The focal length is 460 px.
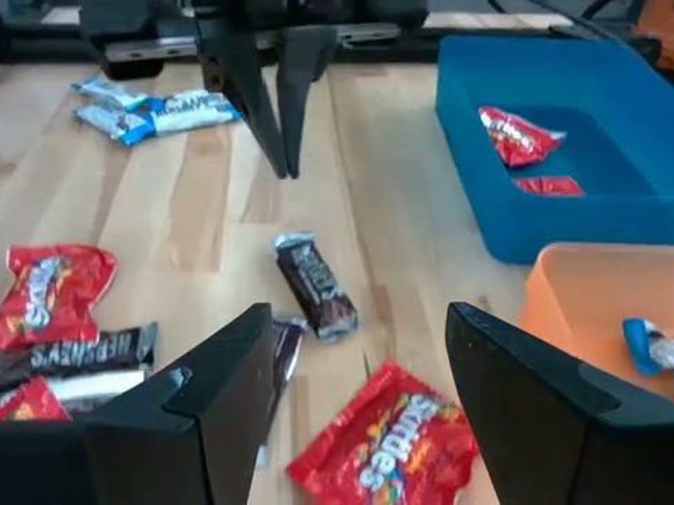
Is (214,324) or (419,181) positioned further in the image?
(419,181)

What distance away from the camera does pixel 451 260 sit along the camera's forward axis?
32.3 cm

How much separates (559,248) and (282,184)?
0.22m

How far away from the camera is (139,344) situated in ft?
0.82

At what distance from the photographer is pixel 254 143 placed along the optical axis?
0.41m

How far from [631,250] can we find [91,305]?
309mm

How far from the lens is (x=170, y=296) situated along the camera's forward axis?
11.26 inches

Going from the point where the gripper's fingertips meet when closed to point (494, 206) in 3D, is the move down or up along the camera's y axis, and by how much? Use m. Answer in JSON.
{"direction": "up", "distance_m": 0.048}

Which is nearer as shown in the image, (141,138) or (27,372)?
(27,372)

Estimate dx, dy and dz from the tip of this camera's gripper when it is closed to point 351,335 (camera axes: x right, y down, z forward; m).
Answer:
(0.000, 0.032, 0.163)

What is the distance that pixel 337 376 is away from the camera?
0.832 ft

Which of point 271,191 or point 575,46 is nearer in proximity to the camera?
point 271,191

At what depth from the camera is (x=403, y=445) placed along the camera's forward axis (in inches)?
8.52

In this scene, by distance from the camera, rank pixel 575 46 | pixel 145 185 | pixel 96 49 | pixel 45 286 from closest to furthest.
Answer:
pixel 96 49 → pixel 45 286 → pixel 145 185 → pixel 575 46

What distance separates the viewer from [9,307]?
9.88 inches

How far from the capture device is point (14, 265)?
0.28 m

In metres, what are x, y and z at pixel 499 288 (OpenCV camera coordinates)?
(0.108, 0.024, 0.306)

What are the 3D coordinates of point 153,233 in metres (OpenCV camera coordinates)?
(-0.132, -0.014, 0.325)

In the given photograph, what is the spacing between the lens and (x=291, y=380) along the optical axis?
25.0cm

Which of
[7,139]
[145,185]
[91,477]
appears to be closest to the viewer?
[91,477]

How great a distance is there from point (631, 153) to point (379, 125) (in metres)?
0.23

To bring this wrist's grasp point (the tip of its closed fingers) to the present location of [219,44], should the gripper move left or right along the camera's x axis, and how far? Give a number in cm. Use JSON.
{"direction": "left", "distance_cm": 6.8}

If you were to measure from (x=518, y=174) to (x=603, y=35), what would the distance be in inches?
12.72

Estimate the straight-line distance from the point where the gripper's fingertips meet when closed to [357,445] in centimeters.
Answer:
13.2

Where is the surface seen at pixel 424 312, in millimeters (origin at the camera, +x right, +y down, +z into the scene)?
(55, 38, 289)

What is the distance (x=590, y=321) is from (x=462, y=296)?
0.08m
